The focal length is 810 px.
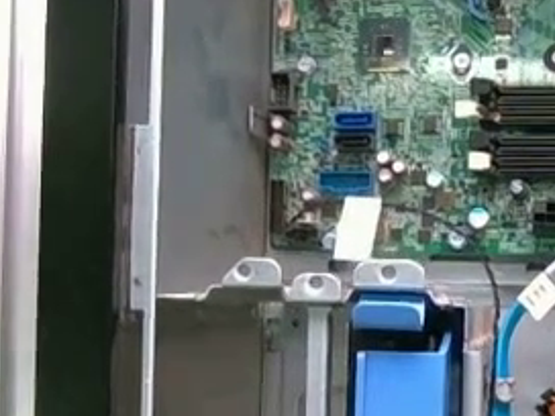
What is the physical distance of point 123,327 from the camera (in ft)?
0.653

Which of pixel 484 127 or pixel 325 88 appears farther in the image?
pixel 325 88

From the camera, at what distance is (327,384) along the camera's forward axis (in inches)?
7.83

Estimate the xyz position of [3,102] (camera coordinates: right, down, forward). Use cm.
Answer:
(-13.0, -4.9, 41.9)

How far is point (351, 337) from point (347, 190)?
0.148 meters

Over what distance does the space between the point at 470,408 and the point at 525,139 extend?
157mm

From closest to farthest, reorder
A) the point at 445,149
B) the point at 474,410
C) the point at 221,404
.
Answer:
1. the point at 474,410
2. the point at 221,404
3. the point at 445,149

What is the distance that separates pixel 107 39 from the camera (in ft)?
0.669

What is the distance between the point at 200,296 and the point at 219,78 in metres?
0.121

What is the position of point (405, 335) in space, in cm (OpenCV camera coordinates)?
(3.1, 3.1, 19.4)

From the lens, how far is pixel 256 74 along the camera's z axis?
345mm

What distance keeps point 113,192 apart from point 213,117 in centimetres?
10.9

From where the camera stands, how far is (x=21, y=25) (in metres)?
0.420

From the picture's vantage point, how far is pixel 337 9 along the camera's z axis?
1.163ft

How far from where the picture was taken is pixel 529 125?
319mm

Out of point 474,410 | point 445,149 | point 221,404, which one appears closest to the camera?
point 474,410

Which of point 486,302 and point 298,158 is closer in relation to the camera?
point 486,302

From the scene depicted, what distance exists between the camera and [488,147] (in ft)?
1.023

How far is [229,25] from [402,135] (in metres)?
0.082

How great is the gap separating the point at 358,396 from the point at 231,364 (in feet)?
0.449

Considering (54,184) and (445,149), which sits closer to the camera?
(54,184)

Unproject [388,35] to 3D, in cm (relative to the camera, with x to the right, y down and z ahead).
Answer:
(4.7, -7.2, 34.6)

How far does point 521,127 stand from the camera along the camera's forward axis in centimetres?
32.1
